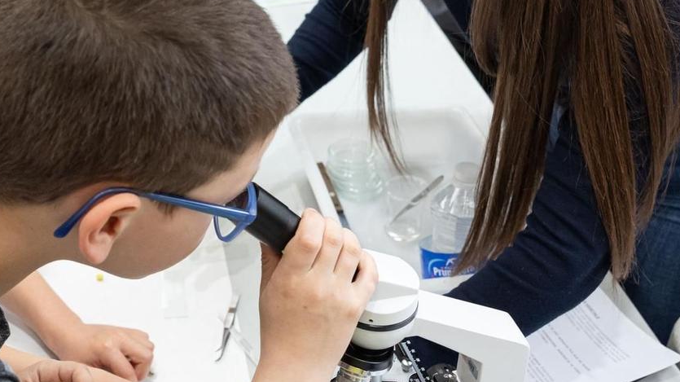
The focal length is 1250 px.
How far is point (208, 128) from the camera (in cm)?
80.9
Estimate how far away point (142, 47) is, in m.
0.79
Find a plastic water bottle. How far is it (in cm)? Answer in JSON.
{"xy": [449, 225], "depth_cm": 127.1}
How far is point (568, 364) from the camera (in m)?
1.09
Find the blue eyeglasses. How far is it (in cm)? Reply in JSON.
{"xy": [217, 210], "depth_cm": 82.6}
